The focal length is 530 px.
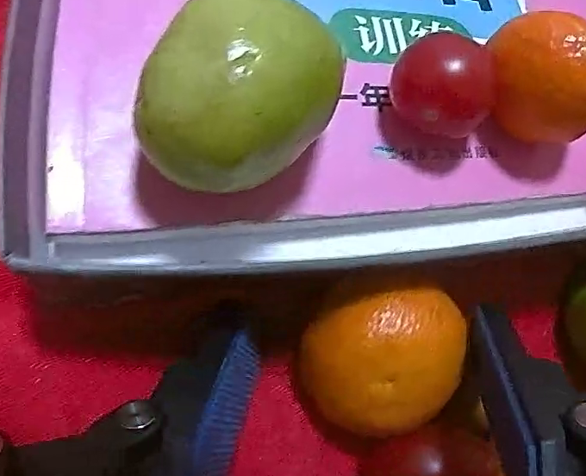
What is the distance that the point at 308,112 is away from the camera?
107 millimetres

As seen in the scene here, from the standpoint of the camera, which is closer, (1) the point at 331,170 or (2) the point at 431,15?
(1) the point at 331,170

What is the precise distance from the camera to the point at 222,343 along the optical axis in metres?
0.104

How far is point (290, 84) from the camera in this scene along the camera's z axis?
10.1cm

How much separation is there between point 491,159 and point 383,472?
9.6 cm

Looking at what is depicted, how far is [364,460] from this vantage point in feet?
0.407

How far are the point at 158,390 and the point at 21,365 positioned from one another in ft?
0.127

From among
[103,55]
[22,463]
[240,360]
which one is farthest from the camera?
[103,55]

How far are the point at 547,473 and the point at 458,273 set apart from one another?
0.259 ft

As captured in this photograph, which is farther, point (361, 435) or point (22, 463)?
point (361, 435)

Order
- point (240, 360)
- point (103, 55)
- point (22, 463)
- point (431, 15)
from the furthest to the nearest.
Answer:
point (431, 15)
point (103, 55)
point (240, 360)
point (22, 463)

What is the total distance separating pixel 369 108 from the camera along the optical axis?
0.473ft

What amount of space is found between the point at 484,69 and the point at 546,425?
0.094 metres

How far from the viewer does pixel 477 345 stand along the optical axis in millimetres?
111

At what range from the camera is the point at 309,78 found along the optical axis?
10.4 cm

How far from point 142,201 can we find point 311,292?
1.80 inches

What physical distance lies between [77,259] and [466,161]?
0.109 m

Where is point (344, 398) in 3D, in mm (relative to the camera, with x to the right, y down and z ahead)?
(10, 34, 110)

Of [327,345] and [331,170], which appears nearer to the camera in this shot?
[327,345]

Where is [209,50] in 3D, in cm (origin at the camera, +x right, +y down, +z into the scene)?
(-1.6, -3.4, 9.4)

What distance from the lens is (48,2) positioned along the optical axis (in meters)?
0.120

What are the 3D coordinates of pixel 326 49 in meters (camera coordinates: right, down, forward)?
(0.007, -0.040, 0.109)

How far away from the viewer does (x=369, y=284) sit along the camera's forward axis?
0.113 meters
